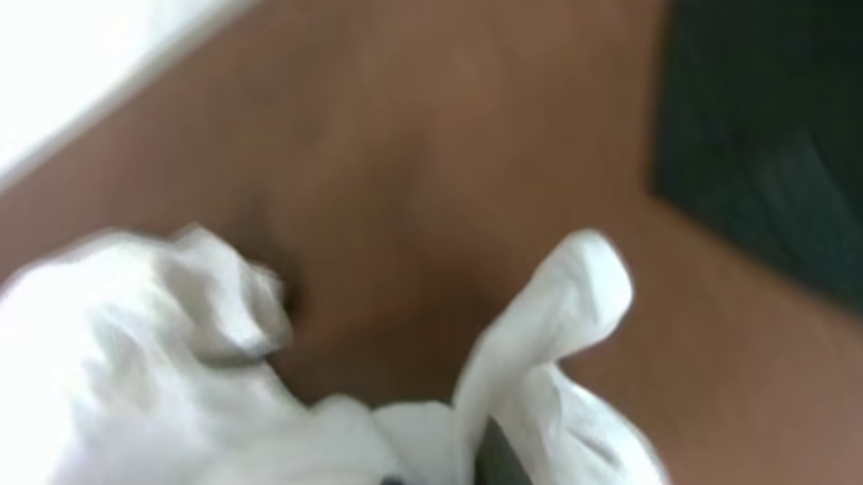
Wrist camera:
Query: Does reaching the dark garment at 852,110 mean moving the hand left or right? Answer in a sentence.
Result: With respect to the fingers, the dark garment at 852,110 is located on the right.
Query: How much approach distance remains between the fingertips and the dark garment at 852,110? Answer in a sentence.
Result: The forward distance from the fingertips along the gripper's pointing direction to the dark garment at 852,110 is 5.9 inches.
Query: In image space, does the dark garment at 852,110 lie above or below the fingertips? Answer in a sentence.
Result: In the image, the dark garment at 852,110 is above the fingertips.
